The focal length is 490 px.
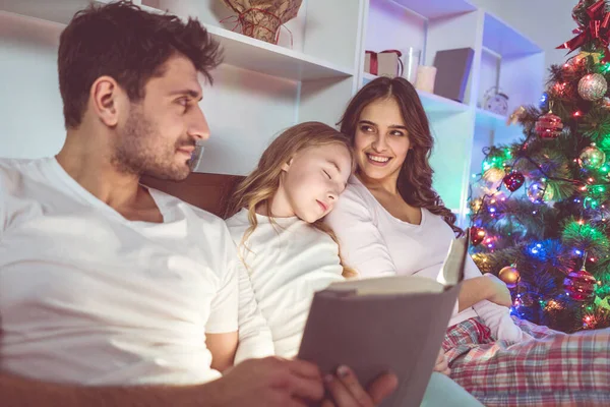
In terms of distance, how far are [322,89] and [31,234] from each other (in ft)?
4.09

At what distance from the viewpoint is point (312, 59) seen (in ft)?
5.07

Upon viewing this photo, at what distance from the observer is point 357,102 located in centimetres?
153

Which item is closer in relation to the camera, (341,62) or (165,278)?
(165,278)

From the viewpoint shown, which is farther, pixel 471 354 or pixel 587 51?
pixel 587 51

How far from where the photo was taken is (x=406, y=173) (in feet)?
5.45

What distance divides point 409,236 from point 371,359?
85 centimetres

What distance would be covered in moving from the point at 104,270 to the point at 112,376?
15cm

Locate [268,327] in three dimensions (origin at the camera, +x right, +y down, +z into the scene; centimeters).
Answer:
(-8, 26, 106)

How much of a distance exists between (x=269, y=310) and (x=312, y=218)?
0.25m

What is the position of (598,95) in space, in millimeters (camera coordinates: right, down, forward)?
(1087, -401, 1834)

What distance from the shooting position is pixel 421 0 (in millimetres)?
2166

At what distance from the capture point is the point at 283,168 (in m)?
1.25

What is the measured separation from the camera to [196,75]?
90cm

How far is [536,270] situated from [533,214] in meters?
0.24

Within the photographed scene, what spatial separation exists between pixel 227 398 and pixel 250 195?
2.22 feet

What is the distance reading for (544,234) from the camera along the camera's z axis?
2082 mm

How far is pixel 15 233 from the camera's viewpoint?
0.71 m

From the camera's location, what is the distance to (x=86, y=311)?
0.72 metres

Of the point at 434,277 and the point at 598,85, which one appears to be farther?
the point at 598,85

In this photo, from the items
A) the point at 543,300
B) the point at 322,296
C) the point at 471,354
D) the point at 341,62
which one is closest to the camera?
the point at 322,296

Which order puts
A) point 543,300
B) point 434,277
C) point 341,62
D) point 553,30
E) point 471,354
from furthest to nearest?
point 553,30, point 543,300, point 341,62, point 434,277, point 471,354

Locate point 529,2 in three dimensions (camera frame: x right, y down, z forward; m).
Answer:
(1.33, -1.19, 2.94)
